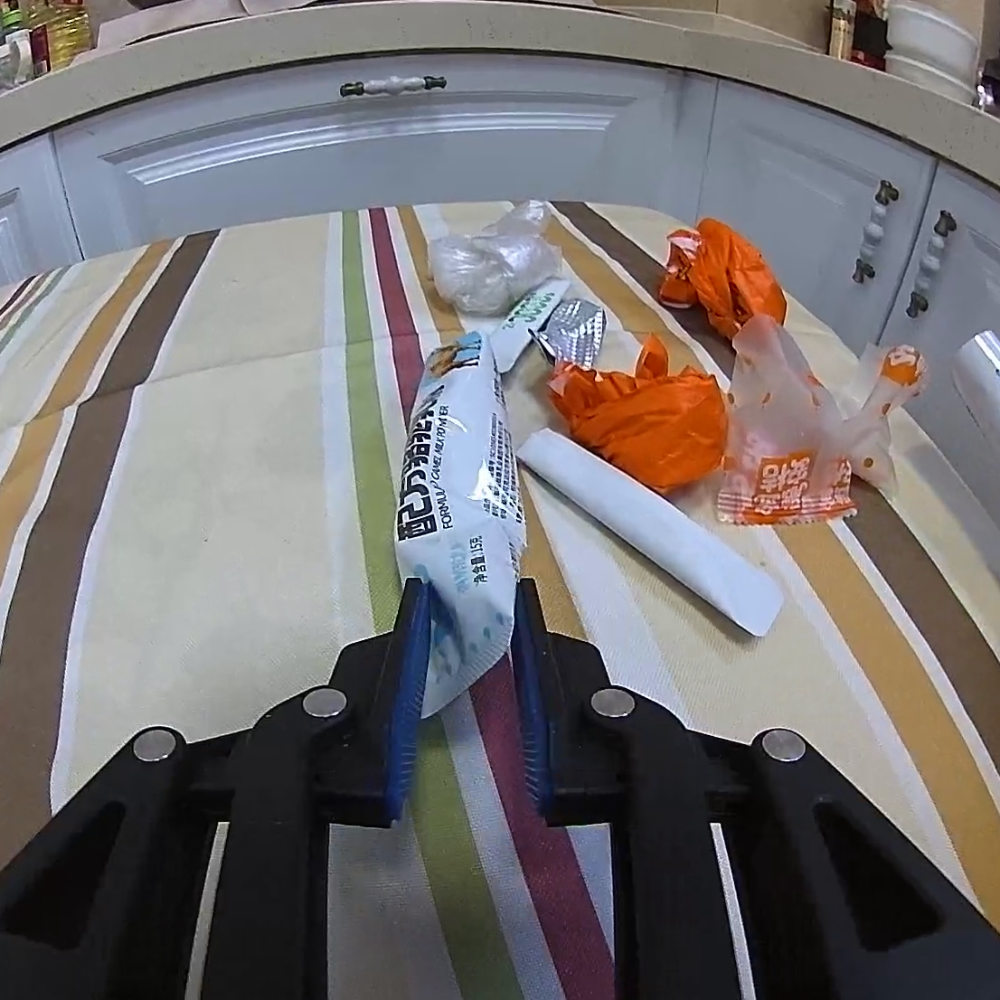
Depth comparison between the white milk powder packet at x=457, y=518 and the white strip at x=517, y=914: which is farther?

white milk powder packet

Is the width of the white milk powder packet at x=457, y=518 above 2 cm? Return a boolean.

True

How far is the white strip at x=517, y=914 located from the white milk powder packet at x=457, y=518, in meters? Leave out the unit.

0.09

